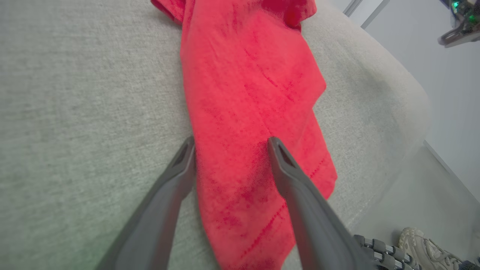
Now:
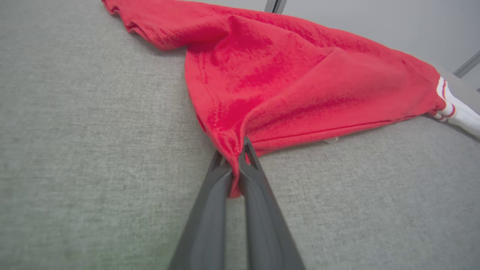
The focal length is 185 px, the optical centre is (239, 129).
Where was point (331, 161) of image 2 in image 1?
[117, 68]
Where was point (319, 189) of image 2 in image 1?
[84, 100]
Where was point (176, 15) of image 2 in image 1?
out of view
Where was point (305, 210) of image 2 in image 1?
[50, 126]
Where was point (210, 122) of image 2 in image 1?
moved
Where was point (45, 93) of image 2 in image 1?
out of view
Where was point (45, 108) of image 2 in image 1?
out of view
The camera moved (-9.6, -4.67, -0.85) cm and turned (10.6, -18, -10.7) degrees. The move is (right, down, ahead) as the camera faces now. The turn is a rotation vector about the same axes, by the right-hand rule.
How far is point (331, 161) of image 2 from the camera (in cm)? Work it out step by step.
Same point in image 1: (117, 68)
Lens distortion: small
With the camera's turn undone = (117, 68) rotated by (-10.6, 18, 10.7) degrees = (199, 96)
Disparity in x = 199 - 331 = -132 px
Pixels from centre = 199 - 239 = -40 px
Depth = (focal length · move right - pixels from centre · move ahead) / disparity = (185 · (-9.6) - (-40) · (-0.85)) / (-132) = (-1776 - 34) / (-132) = -1810 / (-132) = 13.7 cm
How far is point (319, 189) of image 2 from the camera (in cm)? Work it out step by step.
Same point in image 1: (84, 100)
Lens distortion: small
With the camera's turn undone = (84, 100) rotated by (-10.6, 18, 10.7) degrees = (170, 118)
Disparity in x = 170 - 319 = -149 px
Pixels from centre = 170 - 239 = -69 px
Depth = (focal length · move right - pixels from centre · move ahead) / disparity = (185 · (-9.6) - (-69) · (-0.85)) / (-149) = (-1776 - 58.65) / (-149) = -1834.65 / (-149) = 12.3 cm
